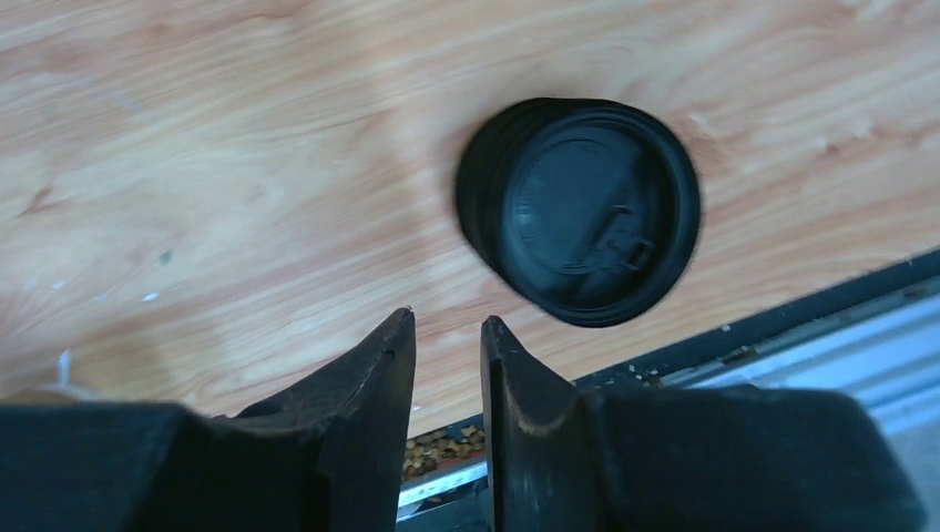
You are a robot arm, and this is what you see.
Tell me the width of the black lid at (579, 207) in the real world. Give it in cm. roughly 11.3 cm
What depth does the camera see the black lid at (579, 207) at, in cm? roughly 20.7 cm
